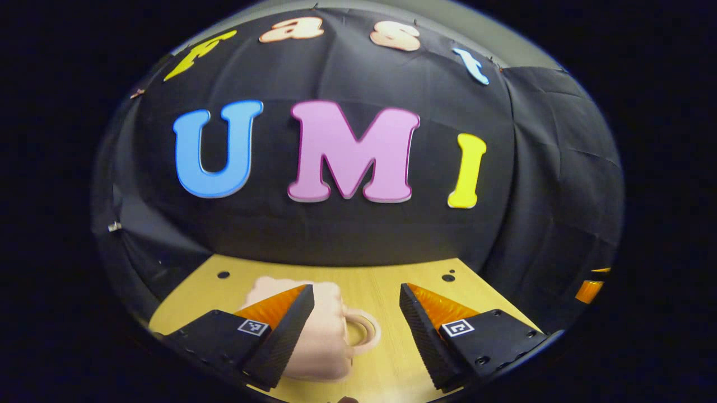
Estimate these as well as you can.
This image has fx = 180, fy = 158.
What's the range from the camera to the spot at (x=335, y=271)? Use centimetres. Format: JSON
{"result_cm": 61.2}
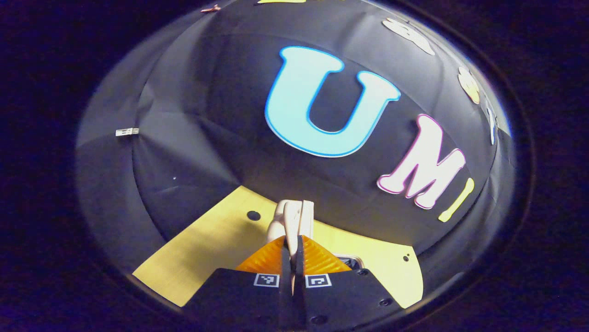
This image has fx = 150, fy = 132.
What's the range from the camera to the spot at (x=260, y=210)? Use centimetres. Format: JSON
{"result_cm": 57.2}
